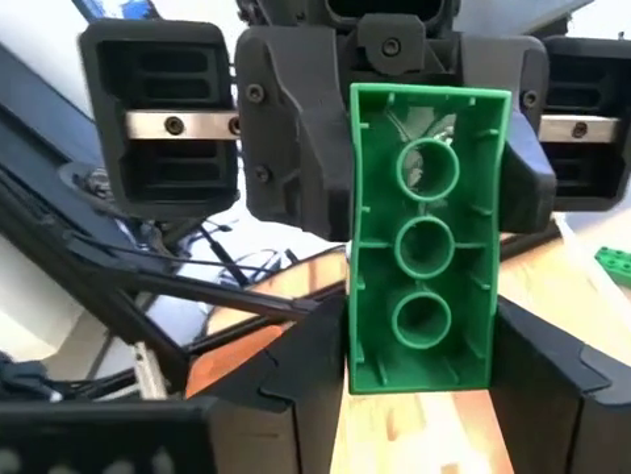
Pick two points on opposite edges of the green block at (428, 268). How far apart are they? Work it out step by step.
Physical size ≈ 6.7 cm
Endpoints: (427, 389), (431, 87)
Size in the image = √((431 - 427)² + (389 - 87)²) = 302 px
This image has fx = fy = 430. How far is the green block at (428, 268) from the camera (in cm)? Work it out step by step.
Depth = focal length × physical size / size in the image = 430 × 6.7 / 302 = 9.5 cm
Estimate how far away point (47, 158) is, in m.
2.368
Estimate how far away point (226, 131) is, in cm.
14.3
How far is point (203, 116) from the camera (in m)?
0.140
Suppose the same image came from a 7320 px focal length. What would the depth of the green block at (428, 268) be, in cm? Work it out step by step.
Depth = focal length × physical size / size in the image = 7320 × 6.7 / 302 = 162.4 cm
